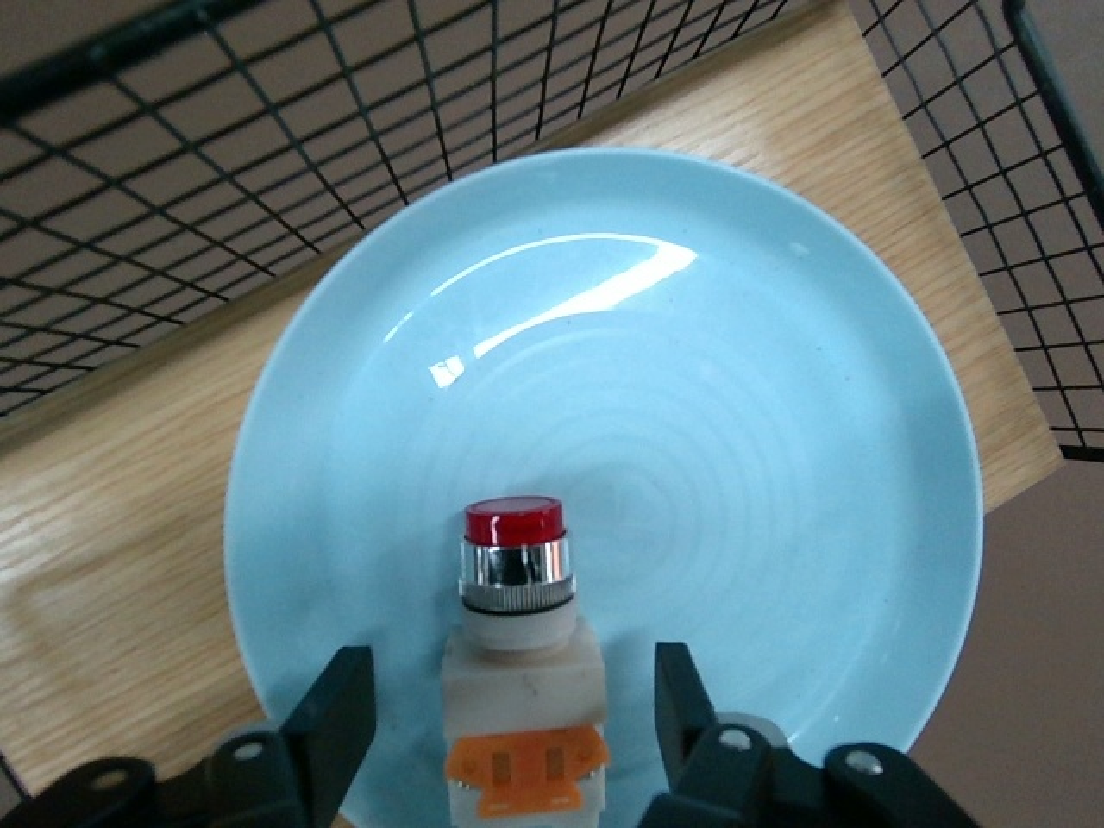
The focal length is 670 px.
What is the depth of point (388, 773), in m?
0.168
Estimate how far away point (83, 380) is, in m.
0.178
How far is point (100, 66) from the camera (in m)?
0.101
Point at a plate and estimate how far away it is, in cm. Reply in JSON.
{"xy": [725, 416], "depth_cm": 18.3}
